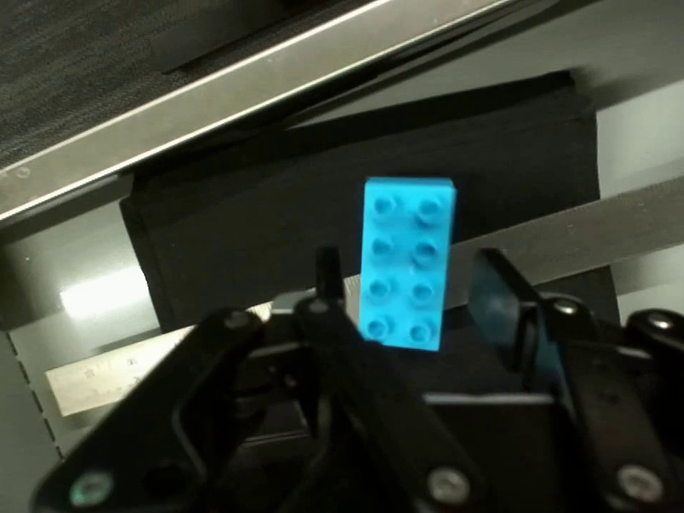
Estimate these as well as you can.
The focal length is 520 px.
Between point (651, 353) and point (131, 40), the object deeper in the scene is point (131, 40).
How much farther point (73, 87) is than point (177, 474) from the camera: 0.989 m.
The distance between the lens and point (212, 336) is 0.110 m.
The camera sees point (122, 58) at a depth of 1.047 m.
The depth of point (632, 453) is 0.074 m.
